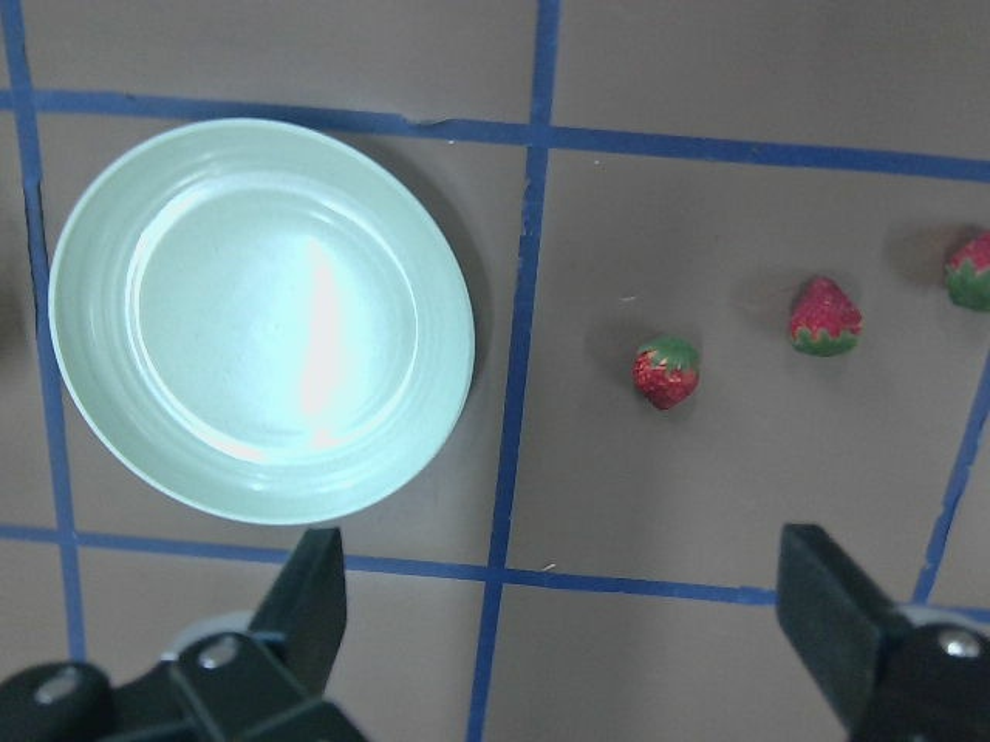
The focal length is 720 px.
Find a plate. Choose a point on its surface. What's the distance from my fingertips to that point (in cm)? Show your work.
Where the fingertips would meet: at (559, 544), depth ≈ 15.9 cm
Plate: at (259, 305), depth ≈ 35.4 cm
Ahead = object depth − fingertip depth = 35.4 − 15.9 = 19.5 cm
Right of the fingertips ≈ -13.3 cm
Down from the fingertips ≈ -7.0 cm
Distance = √(ahead² + right² + down²) = √(19.5² + (-13.3)² + (-7.0)²) = 24.6 cm
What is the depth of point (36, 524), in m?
0.398
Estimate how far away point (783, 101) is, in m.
0.328
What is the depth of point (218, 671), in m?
0.095
